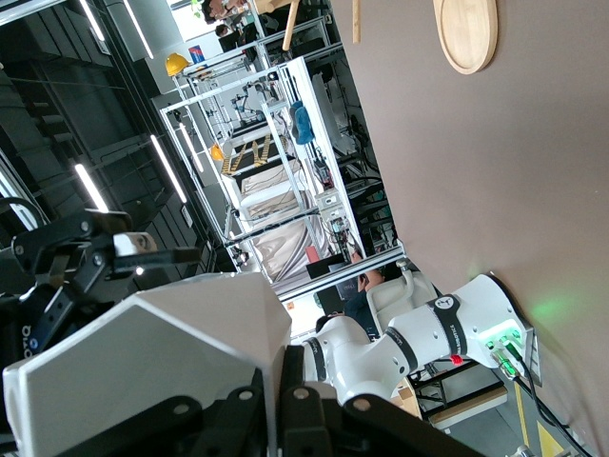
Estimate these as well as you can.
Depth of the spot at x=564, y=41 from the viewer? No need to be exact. 41 cm
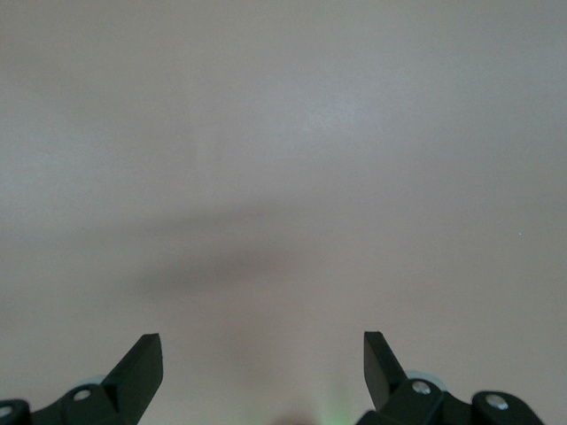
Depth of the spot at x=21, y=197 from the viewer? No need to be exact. 61 cm
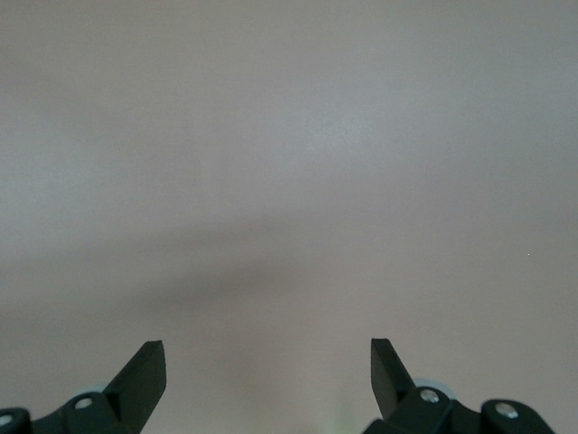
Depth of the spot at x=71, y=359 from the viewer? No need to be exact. 66 cm
